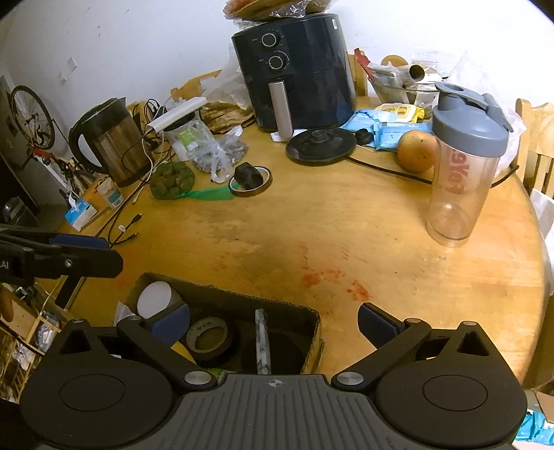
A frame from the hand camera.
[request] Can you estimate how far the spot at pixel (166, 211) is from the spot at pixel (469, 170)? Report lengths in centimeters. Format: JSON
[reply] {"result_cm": 54.2}
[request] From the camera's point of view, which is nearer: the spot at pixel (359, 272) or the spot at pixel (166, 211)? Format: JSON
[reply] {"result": "spot at pixel (359, 272)"}
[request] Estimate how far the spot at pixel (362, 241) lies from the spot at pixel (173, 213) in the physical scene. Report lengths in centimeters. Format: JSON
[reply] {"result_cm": 37.6}
